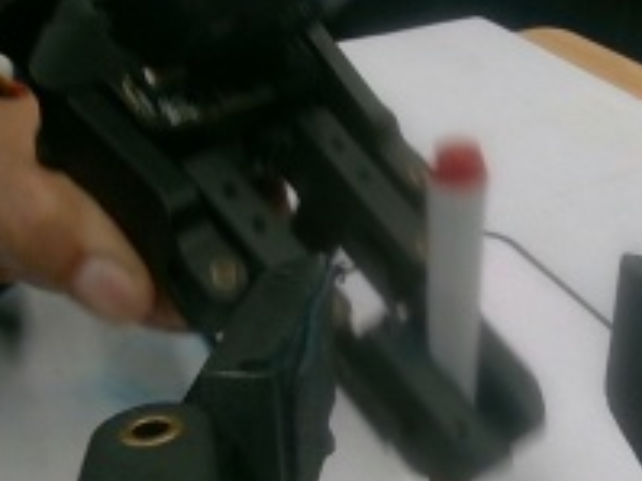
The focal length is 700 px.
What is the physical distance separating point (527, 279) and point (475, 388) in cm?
20.4

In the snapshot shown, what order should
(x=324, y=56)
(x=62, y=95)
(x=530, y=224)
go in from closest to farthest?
(x=62, y=95), (x=324, y=56), (x=530, y=224)

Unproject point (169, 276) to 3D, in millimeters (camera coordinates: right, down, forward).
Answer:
(-31, 8, 152)

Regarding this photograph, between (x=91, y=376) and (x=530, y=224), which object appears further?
(x=530, y=224)

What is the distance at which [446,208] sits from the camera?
0.355 feet

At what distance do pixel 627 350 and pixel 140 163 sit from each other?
101 millimetres

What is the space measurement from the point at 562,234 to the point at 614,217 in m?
0.04

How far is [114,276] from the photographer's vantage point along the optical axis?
158mm

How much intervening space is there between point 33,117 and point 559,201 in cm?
28.4

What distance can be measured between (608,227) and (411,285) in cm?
25.1

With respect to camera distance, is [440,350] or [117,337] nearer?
[440,350]

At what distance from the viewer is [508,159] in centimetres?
43.3

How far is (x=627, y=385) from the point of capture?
0.296ft

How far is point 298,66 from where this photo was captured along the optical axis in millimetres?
176

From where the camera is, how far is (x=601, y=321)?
303 millimetres

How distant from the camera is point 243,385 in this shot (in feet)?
0.23

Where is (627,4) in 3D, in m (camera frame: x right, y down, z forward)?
(0.674, -0.519, 1.498)

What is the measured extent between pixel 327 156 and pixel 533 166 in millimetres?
292

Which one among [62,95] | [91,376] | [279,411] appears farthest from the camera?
[91,376]

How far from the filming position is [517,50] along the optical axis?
589mm

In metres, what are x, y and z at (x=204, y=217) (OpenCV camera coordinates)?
(-0.023, -0.004, 0.151)

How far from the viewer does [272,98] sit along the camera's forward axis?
0.17m

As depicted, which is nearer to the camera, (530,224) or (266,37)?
(266,37)
